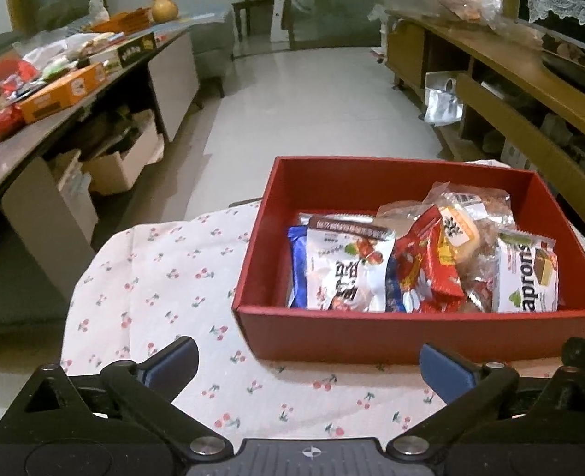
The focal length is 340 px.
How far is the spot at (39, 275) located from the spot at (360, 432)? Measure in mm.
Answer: 450
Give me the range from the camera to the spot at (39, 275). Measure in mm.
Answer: 388
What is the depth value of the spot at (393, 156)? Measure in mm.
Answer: 1015
